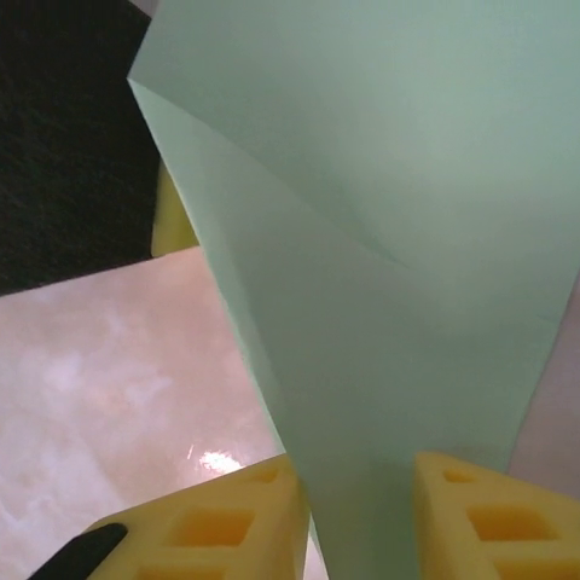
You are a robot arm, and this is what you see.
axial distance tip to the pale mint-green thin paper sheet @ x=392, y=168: 4 cm
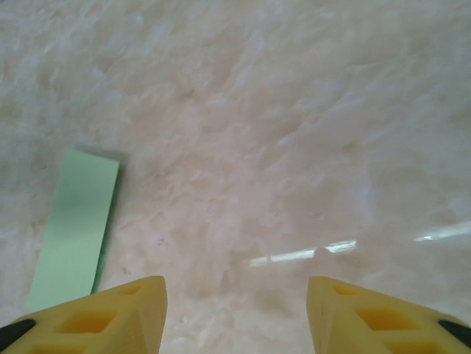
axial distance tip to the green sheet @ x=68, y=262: 18 cm
